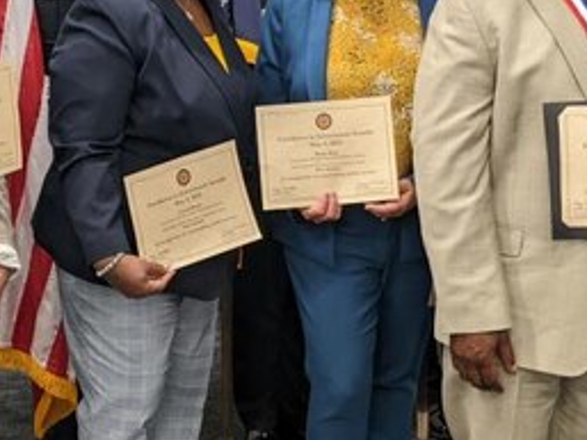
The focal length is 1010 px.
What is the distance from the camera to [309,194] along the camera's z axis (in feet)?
6.95

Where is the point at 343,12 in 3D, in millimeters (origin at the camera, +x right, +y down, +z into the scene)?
(107, -447, 2162)

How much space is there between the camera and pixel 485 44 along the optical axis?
1844mm

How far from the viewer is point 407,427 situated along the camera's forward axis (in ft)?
7.77

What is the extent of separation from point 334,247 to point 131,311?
45cm

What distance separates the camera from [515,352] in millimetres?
1944

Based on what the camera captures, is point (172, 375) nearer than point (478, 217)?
No

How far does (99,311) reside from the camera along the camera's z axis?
2085 millimetres

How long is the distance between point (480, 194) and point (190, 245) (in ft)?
1.87

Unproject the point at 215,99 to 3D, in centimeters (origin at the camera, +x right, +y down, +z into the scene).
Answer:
(-16, -24, 202)

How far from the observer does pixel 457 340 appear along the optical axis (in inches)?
76.2

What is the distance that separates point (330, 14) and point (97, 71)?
544mm

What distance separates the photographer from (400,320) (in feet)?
7.46

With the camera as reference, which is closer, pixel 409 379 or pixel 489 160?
pixel 489 160

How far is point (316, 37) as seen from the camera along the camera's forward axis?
7.04 ft

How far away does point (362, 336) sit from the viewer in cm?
222

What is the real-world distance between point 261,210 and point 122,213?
1.20 feet

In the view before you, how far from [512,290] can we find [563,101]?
358 mm

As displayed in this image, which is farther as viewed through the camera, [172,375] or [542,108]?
[172,375]

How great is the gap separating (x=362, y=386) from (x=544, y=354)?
0.48 m

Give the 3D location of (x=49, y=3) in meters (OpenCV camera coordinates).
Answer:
(-0.72, -0.64, 2.89)
